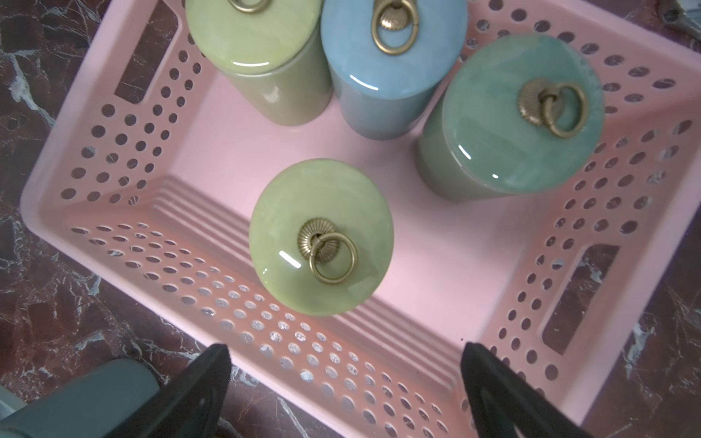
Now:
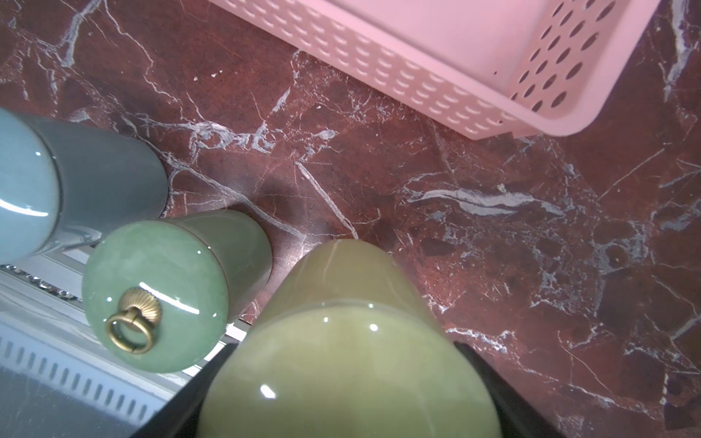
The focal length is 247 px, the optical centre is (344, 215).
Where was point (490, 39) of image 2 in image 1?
[457, 310]
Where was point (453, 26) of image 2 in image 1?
[423, 296]
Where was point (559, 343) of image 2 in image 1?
out of view
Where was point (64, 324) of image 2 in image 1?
out of view
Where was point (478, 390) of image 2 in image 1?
moved
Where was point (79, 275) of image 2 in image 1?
out of view
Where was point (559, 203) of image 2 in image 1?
out of view
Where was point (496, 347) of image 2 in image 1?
out of view
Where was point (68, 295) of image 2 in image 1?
out of view
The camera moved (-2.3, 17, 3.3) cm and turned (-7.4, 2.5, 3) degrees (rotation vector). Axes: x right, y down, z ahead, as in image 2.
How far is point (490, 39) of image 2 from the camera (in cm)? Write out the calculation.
In image 1: (457, 310)
Lens distortion: small, but non-square pixels can throw off triangulation
Estimated depth ≈ 19.0 cm
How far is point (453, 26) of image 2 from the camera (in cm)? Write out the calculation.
In image 1: (423, 296)
Lens distortion: small, but non-square pixels can throw off triangulation
Estimated depth ≈ 19.0 cm
